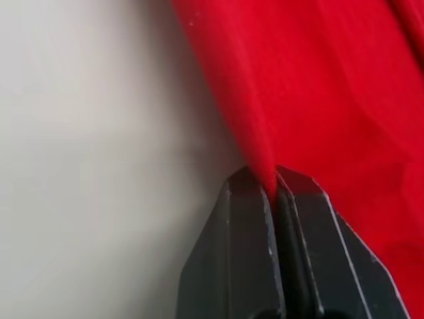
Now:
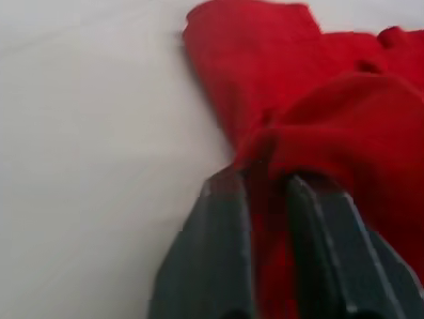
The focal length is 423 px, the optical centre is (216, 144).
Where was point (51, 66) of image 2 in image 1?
out of view
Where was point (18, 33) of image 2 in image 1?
out of view
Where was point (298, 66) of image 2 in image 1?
out of view
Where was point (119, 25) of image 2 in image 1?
out of view
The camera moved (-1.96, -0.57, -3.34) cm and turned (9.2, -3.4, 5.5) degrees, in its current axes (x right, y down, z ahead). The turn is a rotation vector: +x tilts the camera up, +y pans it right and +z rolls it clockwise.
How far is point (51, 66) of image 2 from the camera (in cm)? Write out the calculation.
In image 1: out of view, so can't triangulate
Depth by eye ≈ 12.3 cm
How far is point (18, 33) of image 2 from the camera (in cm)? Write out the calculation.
In image 1: out of view, so can't triangulate
Depth by eye ≈ 12.4 cm
